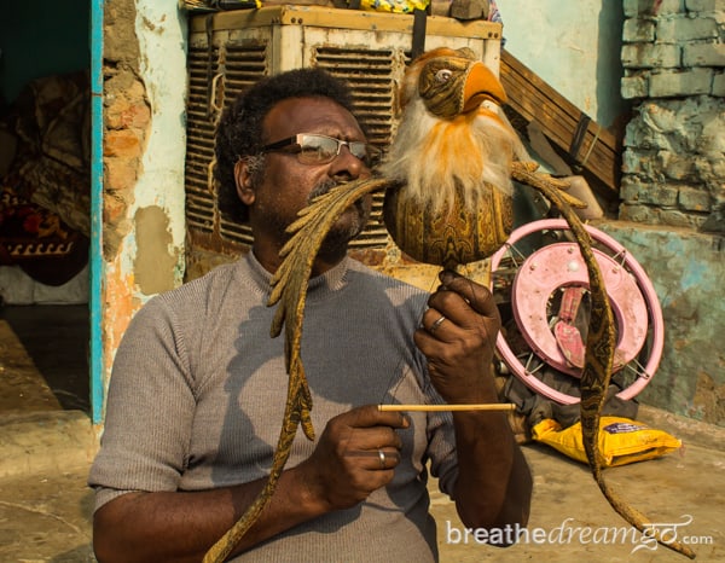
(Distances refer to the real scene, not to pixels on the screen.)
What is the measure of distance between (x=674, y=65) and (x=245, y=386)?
419 centimetres

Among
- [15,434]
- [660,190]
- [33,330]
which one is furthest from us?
[33,330]

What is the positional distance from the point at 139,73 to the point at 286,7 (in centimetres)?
79

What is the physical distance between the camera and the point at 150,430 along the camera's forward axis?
1963mm

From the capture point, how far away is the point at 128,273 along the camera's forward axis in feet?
15.6

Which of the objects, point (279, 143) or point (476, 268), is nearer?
point (279, 143)

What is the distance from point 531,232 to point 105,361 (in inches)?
91.2

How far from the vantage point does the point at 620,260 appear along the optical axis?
5.46 m

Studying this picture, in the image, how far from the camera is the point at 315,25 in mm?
4426

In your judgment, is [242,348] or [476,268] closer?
[242,348]

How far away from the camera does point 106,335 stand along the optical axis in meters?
4.70

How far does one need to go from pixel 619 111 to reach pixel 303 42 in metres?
2.41

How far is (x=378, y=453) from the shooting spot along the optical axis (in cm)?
181

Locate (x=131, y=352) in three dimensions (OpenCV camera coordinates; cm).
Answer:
(-45, 14, 202)

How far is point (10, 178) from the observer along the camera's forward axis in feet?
22.7

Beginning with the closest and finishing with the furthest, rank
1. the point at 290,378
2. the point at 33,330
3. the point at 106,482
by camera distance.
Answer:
1. the point at 290,378
2. the point at 106,482
3. the point at 33,330

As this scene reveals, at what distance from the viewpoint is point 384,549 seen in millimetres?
2025

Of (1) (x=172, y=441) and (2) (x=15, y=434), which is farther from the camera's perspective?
(2) (x=15, y=434)

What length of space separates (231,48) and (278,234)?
2.69m

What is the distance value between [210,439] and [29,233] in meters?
5.58

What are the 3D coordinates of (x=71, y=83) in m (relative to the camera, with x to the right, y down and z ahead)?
(-1.91, -1.30, 6.82)

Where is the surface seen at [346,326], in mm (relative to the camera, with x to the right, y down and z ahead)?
(-33, 92, 2115)

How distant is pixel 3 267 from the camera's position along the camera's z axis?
7215 millimetres
